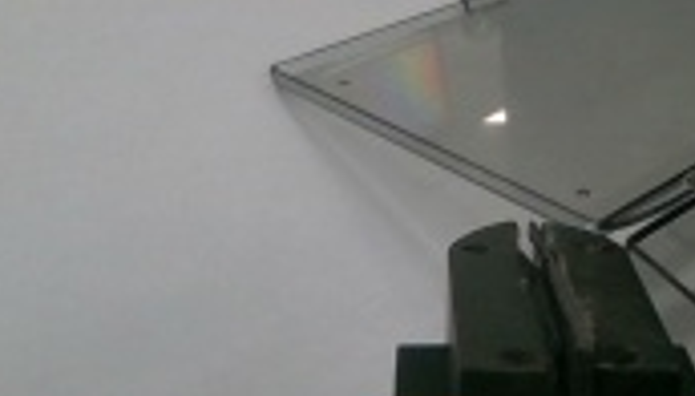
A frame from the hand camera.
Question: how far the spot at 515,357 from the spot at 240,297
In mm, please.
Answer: 136

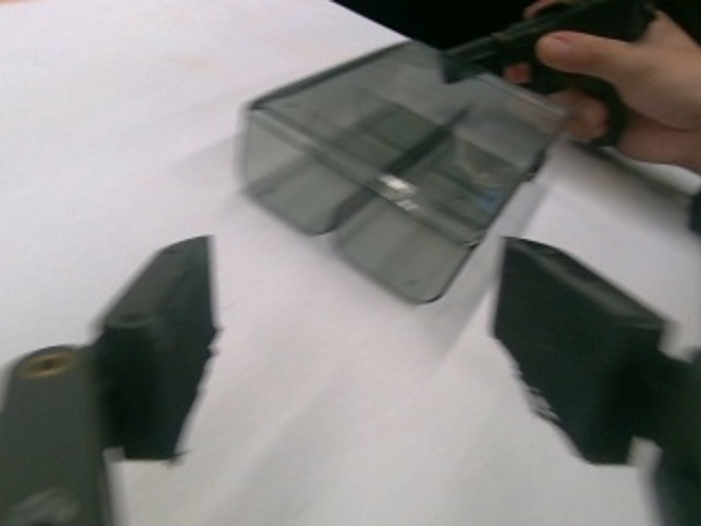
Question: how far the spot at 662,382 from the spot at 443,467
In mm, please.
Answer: 111

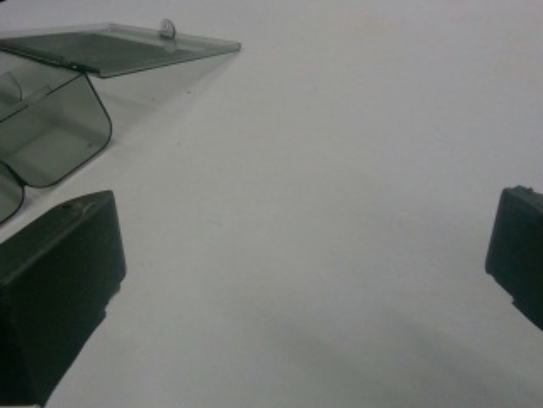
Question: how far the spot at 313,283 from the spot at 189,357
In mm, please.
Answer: 51

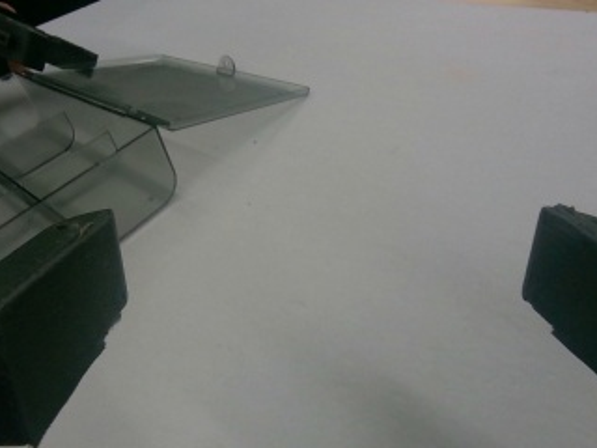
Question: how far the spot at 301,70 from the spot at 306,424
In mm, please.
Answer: 272

